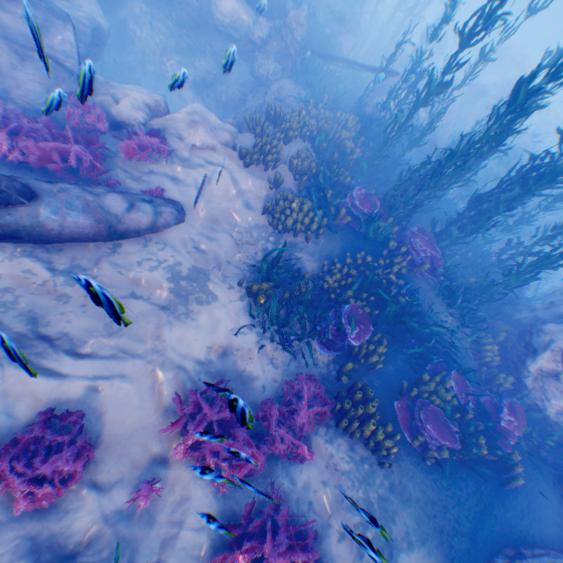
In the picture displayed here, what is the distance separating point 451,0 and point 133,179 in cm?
1191

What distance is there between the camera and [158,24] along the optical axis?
578 inches

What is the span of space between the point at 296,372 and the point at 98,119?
847 centimetres

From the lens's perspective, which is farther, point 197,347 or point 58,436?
point 197,347

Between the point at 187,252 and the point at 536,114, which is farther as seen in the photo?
the point at 536,114

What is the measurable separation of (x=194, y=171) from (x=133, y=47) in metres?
12.6

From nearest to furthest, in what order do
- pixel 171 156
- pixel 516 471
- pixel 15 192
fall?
pixel 15 192
pixel 516 471
pixel 171 156

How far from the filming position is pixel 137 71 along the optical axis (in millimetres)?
15156

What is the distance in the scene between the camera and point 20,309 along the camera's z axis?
4.94 metres

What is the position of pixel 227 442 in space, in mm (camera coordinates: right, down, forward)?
(-951, 2823, 4949)

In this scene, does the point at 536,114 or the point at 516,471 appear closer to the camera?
the point at 516,471

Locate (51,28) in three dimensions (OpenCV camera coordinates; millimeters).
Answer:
(-6135, -6745, 7508)

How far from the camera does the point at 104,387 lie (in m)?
4.99

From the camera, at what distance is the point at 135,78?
15.2m

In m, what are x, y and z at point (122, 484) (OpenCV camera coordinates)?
(-2.53, 3.23, 4.48)

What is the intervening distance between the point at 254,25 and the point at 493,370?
1678 centimetres

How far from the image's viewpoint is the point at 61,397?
468 cm

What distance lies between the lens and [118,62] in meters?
14.9

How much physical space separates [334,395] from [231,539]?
3.35 meters

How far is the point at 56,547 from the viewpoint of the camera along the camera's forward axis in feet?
12.8

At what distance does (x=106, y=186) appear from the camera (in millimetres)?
6785

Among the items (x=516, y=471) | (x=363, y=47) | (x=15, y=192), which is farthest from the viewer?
(x=363, y=47)

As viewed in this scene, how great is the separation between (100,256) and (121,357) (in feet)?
7.39
